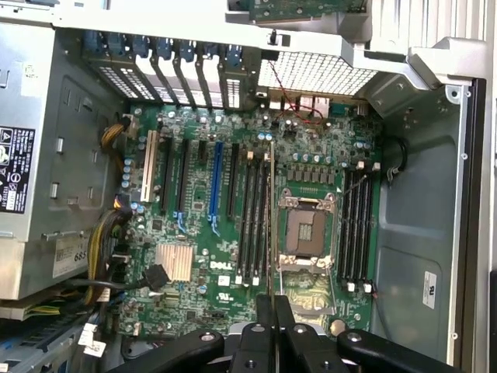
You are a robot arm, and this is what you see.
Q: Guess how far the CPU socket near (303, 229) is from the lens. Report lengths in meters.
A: Maybe 0.380m.
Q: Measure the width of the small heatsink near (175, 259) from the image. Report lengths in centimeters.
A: I'd estimate 4.2cm.
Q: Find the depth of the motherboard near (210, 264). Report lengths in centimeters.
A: About 37.5cm from the camera.
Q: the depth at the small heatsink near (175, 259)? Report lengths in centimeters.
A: I'd say 36.3cm.
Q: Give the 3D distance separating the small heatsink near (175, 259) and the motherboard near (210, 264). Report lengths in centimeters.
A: Looks like 4.3cm.
